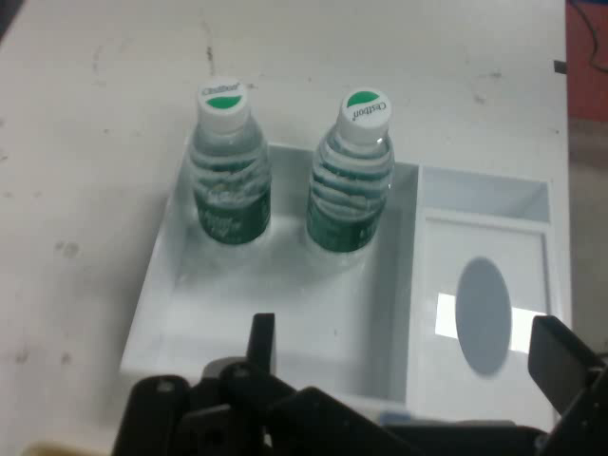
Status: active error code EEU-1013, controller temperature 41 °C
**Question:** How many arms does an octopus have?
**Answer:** Eight

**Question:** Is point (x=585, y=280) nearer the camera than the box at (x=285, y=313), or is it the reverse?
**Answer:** box at (x=285, y=313)

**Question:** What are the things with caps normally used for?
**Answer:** Holding drinking water

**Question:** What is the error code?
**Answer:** EEU-1013

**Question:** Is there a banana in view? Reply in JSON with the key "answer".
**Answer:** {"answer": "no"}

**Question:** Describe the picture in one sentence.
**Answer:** Two small clear bottles with green labels and white caps stand in a shallow white tray on a pale, marked table, with dark gripper parts at the bottom edge.

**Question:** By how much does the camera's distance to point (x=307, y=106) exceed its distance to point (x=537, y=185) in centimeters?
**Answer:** 11.8

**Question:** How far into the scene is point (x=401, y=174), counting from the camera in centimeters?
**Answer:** 48.2

